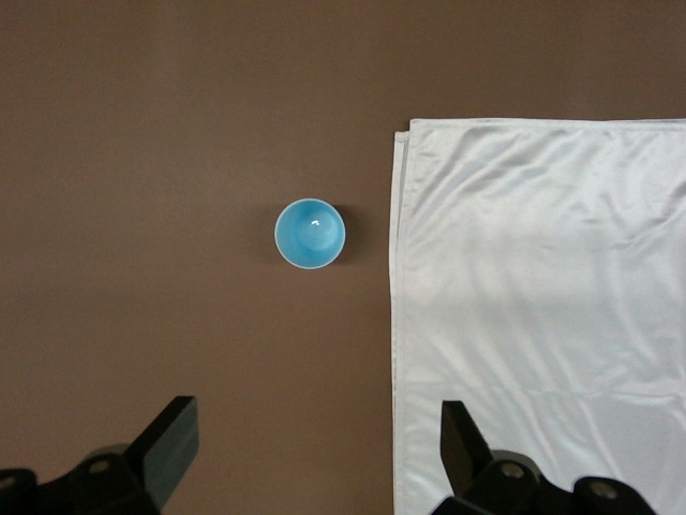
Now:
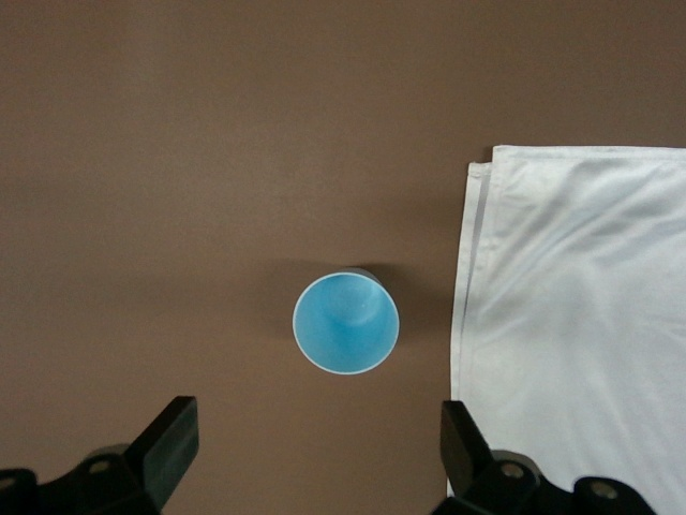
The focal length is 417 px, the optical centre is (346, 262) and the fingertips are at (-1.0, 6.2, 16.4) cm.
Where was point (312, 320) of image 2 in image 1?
[288, 237]
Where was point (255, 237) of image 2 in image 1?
[247, 188]
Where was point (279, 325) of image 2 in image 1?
[264, 250]
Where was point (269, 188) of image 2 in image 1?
[256, 153]
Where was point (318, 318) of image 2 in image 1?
[293, 239]
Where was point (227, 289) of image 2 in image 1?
[227, 226]
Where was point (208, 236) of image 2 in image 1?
[213, 189]
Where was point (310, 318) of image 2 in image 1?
[286, 235]
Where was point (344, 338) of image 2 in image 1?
[310, 254]
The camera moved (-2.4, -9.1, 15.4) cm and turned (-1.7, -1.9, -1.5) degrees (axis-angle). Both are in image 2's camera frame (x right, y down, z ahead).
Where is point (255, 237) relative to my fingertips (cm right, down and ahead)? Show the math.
In image 1: (247, 188)
Lens distortion: small
With the camera's turn undone = (247, 188) rotated by (1.7, 1.9, 1.5) degrees = (263, 173)
Shift in y = 173 - 237 = -64 px
Pixels from centre = 173 - 262 = -89 px
Depth = (focal length * move down - pixels from centre * move ahead) / shift = (417 * (-9.1) - (-89) * 15.4) / (-64) = (-3794.7 - (-1370.6)) / (-64) = -2424.1 / (-64) = 37.9 cm
Right of the camera = (x - centre x) * depth / focal length = (255 - 346) * 37.9 / 417 = -8.3 cm
Down from the camera = (y - centre y) * depth / focal length = (237 - 262) * 37.9 / 417 = -2.3 cm
From the fingertips = (right, down, depth) - fingertips = (-8.3, -2.3, 37.9) - (-1.0, 6.2, 16.4) = (-7.3, -8.5, 21.5) cm
Would the fingertips close on that exact spot? no
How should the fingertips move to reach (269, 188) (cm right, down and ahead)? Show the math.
In image 1: (256, 153)
Lens distortion: small
With the camera's turn undone = (256, 153) rotated by (1.7, 1.9, 1.5) degrees = (273, 138)
Shift in y = 138 - 188 = -50 px
Pixels from centre = 138 - 262 = -124 px
Depth = (focal length * move down - pixels from centre * move ahead) / shift = (417 * (-9.1) - (-124) * 15.4) / (-50) = (-3794.7 - (-1909.6)) / (-50) = -1885.1 / (-50) = 37.7 cm
Right of the camera = (x - centre x) * depth / focal length = (269 - 346) * 37.7 / 417 = -7.0 cm
Down from the camera = (y - centre y) * depth / focal length = (188 - 262) * 37.7 / 417 = -6.7 cm
From the fingertips = (right, down, depth) - fingertips = (-7.0, -6.7, 37.7) - (-1.0, 6.2, 16.4) = (-6.0, -12.9, 21.3) cm
Would the fingertips close on that exact spot? no
